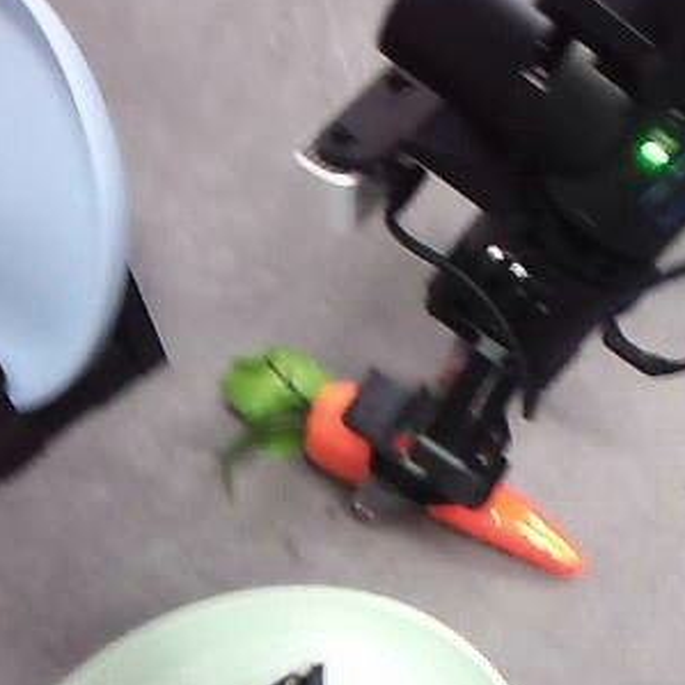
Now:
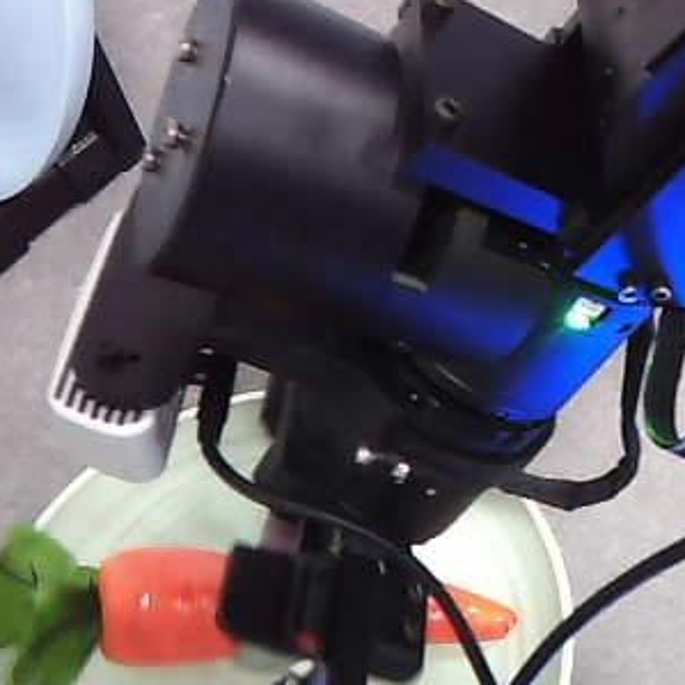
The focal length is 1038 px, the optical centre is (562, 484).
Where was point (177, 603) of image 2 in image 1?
out of view
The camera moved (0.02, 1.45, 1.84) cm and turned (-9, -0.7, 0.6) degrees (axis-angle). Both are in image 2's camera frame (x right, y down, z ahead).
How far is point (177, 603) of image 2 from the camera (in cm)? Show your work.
In image 1: out of view, so can't triangulate
Depth ~ 34.0 cm
